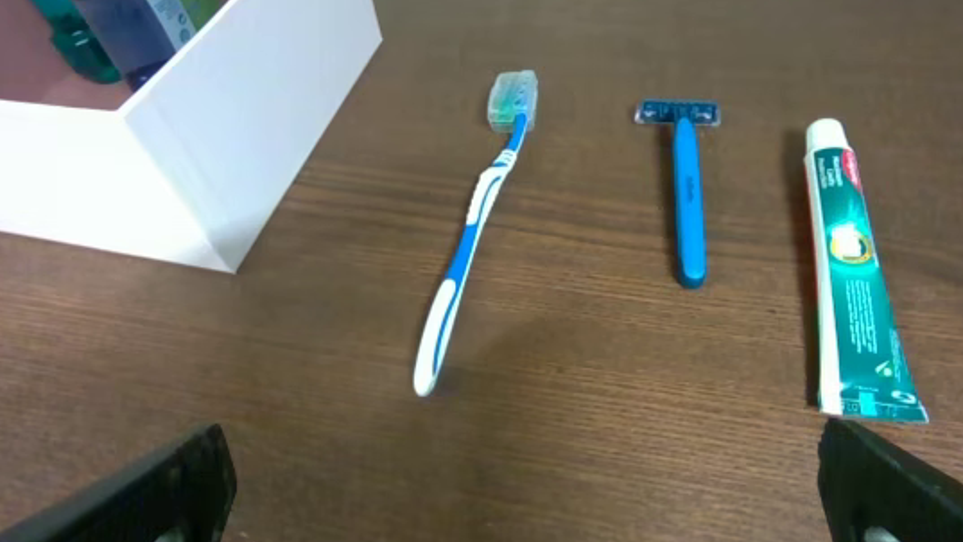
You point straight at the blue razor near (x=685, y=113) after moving 0.09 metres right and 0.01 metres up.
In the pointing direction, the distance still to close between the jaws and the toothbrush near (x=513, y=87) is 0.26 metres.
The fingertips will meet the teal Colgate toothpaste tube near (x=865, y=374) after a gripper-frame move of 0.13 metres right, 0.06 metres down and 0.10 metres forward.
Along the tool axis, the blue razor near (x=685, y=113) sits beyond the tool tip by 0.24 metres.
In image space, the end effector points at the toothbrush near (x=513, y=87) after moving up.
